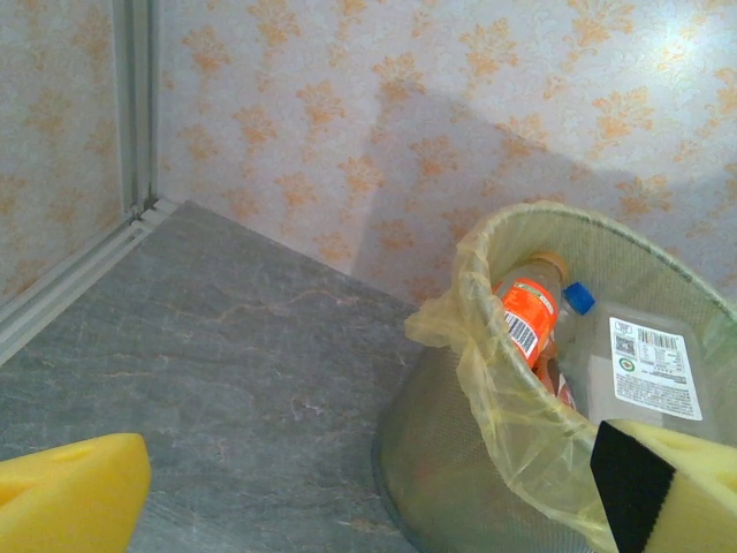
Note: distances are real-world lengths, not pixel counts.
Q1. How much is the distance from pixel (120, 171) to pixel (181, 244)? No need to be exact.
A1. 13 centimeters

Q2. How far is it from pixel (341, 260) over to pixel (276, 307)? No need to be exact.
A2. 12 centimeters

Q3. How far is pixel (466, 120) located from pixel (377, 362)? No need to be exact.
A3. 30 centimeters

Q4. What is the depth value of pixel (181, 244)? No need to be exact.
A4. 60 centimeters

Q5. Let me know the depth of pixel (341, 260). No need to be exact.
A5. 65 centimeters

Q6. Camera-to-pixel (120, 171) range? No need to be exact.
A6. 60 centimeters

